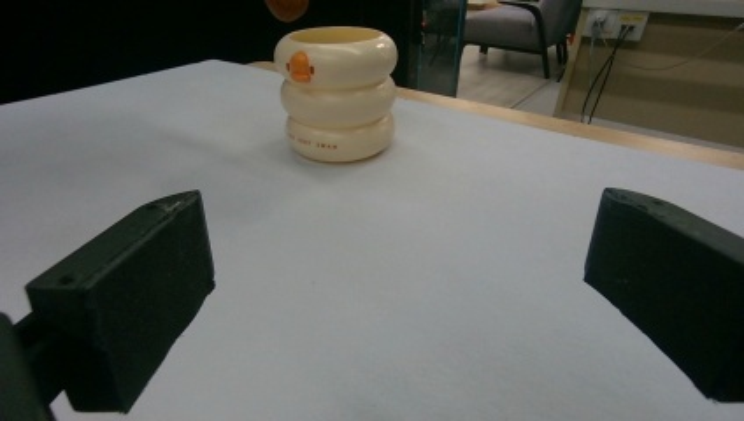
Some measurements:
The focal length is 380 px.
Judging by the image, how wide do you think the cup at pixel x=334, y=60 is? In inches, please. 3.8 inches
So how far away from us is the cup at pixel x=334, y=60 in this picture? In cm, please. 28.9 centimeters
